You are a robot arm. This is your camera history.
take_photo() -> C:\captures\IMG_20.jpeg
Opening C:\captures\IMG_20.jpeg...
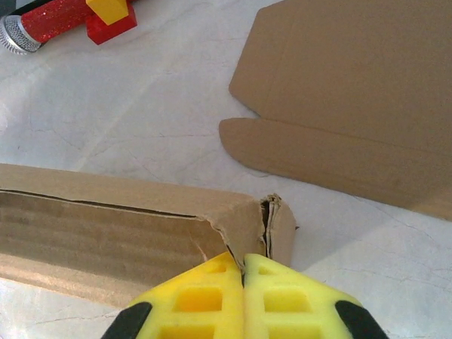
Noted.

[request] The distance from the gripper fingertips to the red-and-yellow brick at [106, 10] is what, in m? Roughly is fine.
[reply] 0.38
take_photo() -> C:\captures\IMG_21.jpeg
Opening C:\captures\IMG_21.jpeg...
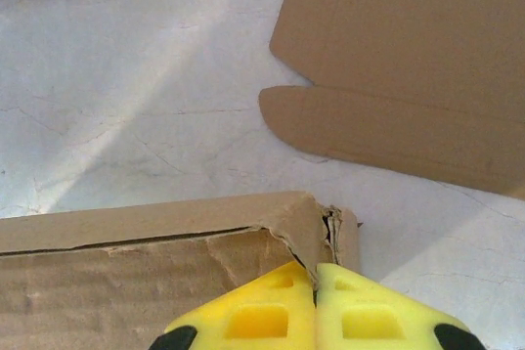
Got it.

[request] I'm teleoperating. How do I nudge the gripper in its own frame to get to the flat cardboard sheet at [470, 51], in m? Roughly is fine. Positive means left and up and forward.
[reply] (-0.12, +0.01, +0.21)
